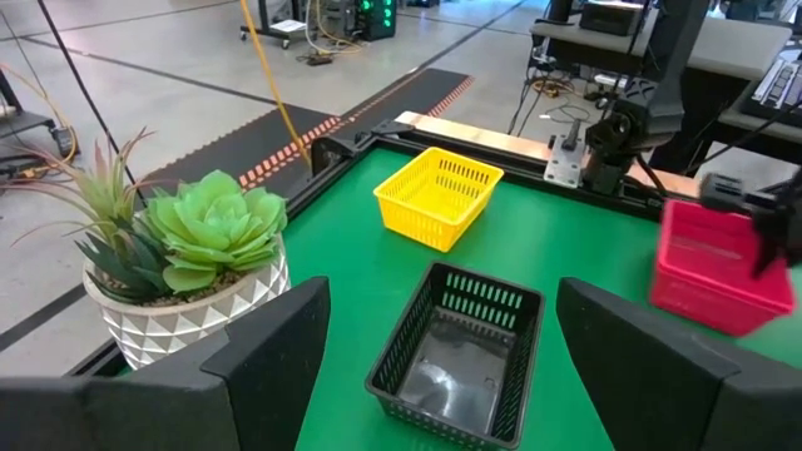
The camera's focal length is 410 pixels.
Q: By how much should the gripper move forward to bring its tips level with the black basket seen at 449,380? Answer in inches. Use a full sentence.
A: Along the gripper's pointing direction, the black basket seen at 449,380 lies ahead of the fingertips by 7.5 inches.
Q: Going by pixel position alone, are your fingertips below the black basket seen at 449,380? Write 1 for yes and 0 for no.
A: 0.
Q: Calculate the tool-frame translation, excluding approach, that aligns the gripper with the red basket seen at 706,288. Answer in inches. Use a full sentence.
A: Aligning the claw with the red basket seen at 706,288 in the gripper's frame takes 11.1 inches to the right and 5.2 inches down.
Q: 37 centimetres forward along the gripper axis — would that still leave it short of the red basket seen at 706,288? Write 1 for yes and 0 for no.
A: 0
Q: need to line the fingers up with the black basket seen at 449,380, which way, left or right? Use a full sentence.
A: The black basket seen at 449,380 is positioned to the gripper's right.
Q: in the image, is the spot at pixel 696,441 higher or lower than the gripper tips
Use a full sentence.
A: In the image, the spot at pixel 696,441 appears lower than the gripper tips.
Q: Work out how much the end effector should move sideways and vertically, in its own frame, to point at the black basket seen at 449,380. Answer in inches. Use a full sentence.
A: To line the gripper up with the black basket seen at 449,380 in its own frame, it should move 1.1 inches to the right and 7.4 inches down.
